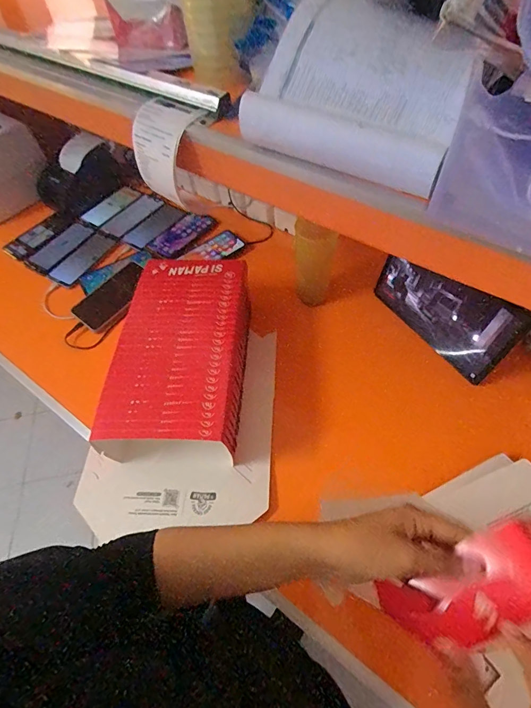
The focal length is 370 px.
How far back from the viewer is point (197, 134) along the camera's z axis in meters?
0.466

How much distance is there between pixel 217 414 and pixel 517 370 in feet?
1.724

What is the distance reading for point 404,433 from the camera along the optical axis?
72.7 cm

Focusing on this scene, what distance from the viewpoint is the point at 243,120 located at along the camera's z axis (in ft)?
1.274

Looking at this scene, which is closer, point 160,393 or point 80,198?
point 160,393

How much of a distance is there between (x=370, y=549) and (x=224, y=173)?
1.620 feet

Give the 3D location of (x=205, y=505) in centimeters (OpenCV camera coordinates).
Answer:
(-8.6, 21.7, 53.1)

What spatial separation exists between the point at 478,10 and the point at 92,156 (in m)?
0.933

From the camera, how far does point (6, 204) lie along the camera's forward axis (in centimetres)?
100.1

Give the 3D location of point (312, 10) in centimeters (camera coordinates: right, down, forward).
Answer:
(4.8, -35.1, 37.9)

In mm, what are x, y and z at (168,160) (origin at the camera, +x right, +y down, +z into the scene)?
(-124, -248, 474)

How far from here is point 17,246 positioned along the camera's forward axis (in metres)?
0.860

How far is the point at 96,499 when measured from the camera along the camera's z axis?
54.8cm

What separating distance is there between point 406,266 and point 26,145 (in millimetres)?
964

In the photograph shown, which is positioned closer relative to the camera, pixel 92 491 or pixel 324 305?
pixel 92 491

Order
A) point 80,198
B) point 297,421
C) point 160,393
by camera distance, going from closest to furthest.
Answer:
point 160,393 < point 297,421 < point 80,198

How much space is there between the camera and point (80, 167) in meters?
0.899

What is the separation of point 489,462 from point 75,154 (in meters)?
1.048

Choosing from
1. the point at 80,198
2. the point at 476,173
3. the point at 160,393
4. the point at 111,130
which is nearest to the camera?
the point at 476,173

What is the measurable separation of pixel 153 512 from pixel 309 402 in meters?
0.367

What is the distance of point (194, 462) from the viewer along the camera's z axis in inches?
22.15

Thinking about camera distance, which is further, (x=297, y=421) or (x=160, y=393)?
(x=297, y=421)

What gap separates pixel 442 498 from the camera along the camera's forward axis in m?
0.512
